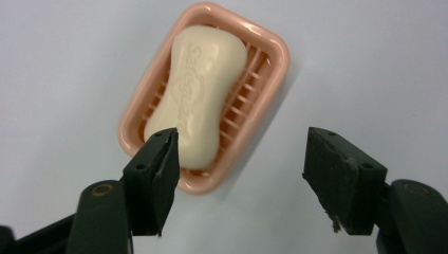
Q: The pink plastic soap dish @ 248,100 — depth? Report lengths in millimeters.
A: The depth of the pink plastic soap dish @ 248,100 is 168 mm.
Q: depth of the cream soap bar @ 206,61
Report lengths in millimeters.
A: From the lens, the cream soap bar @ 206,61 is about 144 mm away.
